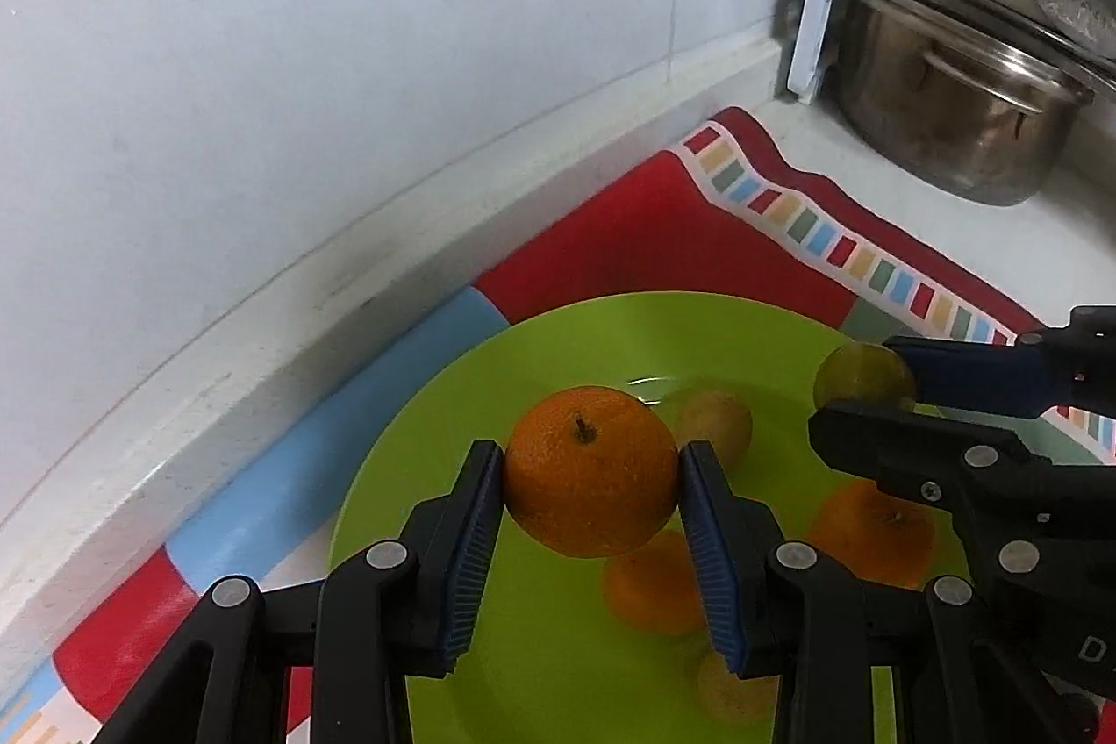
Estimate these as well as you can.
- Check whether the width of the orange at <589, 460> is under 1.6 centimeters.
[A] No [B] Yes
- A
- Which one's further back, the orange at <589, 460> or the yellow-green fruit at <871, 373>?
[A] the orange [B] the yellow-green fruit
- B
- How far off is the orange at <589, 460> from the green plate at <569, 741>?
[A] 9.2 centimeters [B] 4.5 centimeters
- A
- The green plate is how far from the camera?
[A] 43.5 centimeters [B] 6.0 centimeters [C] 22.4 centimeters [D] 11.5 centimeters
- D
